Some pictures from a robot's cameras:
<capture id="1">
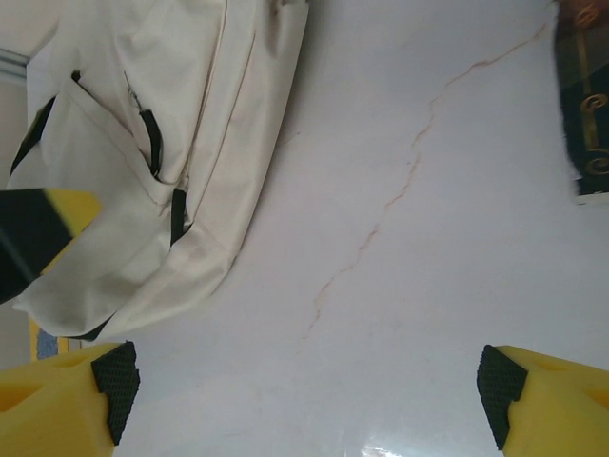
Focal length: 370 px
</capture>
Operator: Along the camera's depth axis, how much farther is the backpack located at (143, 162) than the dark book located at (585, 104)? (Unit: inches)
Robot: 6.7 inches.
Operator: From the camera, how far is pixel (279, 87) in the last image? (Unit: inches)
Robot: 8.4 inches.
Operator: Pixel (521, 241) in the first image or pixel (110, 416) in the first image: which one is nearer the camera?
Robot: Pixel (110, 416) in the first image.
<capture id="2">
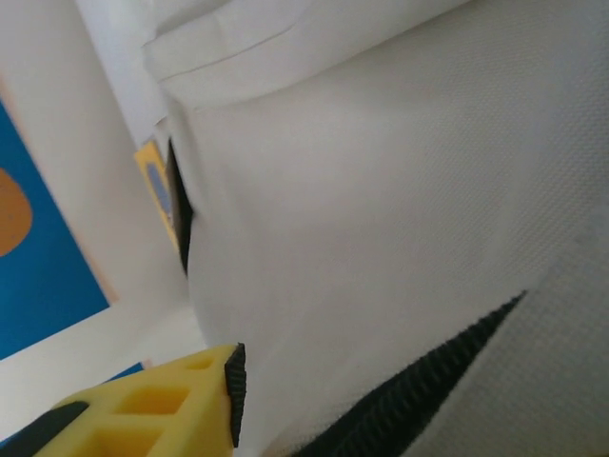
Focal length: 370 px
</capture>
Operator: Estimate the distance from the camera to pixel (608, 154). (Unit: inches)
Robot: 3.4 inches.
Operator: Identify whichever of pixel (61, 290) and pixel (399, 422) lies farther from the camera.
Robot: Pixel (61, 290).
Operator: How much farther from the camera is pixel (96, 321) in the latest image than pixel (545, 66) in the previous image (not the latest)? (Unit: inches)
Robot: 18.3 inches.
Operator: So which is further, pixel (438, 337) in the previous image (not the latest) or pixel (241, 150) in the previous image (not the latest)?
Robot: Pixel (241, 150) in the previous image (not the latest).
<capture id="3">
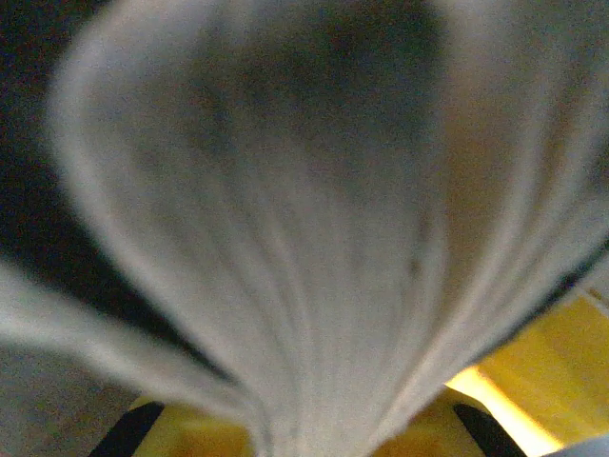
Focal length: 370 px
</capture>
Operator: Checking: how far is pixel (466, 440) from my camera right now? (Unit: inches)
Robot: 2.1 inches.
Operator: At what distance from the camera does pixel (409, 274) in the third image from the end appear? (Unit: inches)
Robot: 7.6 inches.
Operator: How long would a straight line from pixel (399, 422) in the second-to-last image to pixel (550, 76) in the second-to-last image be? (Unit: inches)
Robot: 3.4 inches.
